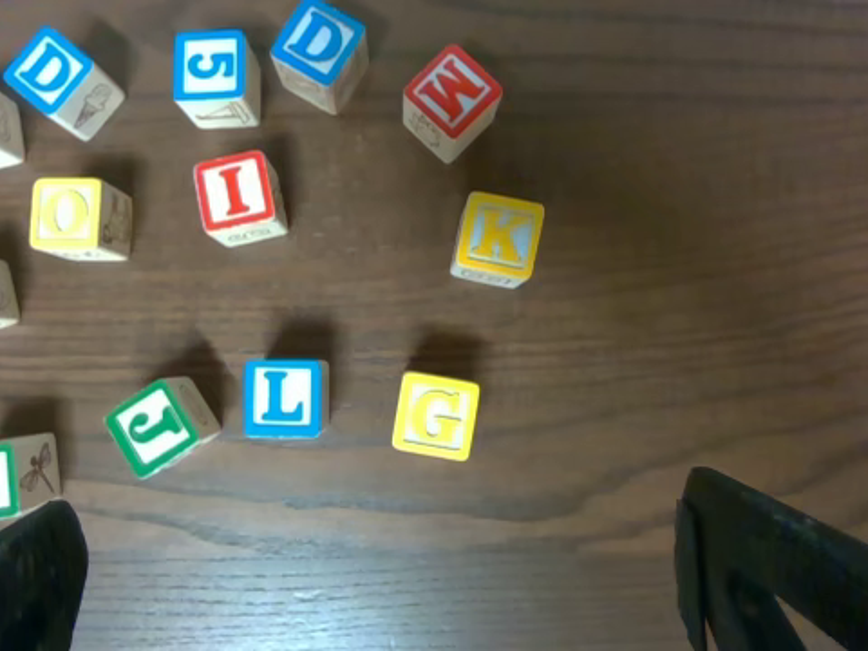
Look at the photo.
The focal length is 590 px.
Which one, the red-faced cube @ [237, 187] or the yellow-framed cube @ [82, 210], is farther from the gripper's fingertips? The yellow-framed cube.
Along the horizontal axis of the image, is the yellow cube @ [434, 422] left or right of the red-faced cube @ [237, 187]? Right.
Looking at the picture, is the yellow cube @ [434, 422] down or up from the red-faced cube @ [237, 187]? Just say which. Down.
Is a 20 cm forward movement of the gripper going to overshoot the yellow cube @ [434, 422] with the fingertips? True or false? True.
